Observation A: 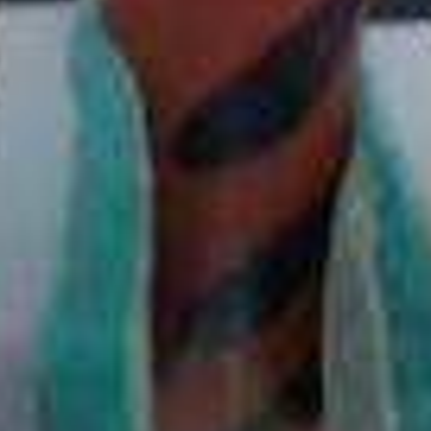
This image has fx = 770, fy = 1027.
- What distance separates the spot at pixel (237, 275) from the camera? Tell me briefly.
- It's 0.074 metres away.
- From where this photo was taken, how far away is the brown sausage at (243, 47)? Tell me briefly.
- 0.067 metres from the camera.
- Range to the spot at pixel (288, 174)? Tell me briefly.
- Roughly 0.072 metres.
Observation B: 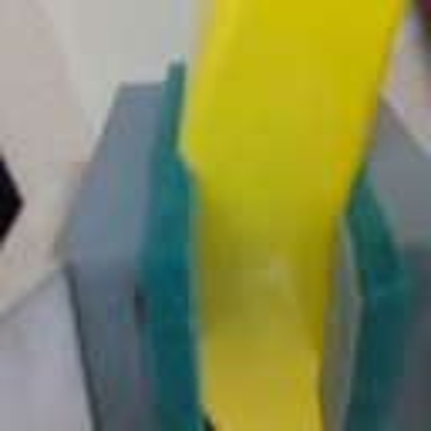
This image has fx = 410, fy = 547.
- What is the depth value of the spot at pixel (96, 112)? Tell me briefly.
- The camera is 0.162 metres from the spot at pixel (96, 112).
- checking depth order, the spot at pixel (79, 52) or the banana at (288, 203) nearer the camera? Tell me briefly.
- Should be the banana at (288, 203).
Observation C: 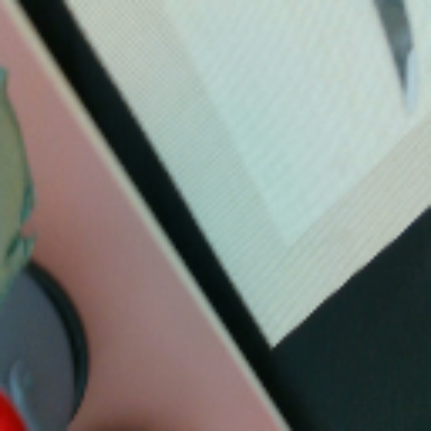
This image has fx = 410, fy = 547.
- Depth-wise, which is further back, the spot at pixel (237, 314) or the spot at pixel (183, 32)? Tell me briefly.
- My answer is the spot at pixel (237, 314).
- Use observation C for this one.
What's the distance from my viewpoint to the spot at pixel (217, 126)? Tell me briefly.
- About 0.238 metres from the camera.
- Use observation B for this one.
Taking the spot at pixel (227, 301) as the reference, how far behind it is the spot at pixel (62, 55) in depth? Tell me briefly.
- Roughly 0.099 metres farther from the camera.
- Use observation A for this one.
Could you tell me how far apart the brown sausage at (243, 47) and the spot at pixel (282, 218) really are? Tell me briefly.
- Looks like 0.013 metres.
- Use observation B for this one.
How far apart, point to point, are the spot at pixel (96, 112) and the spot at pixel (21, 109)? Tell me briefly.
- I get 0.029 metres.
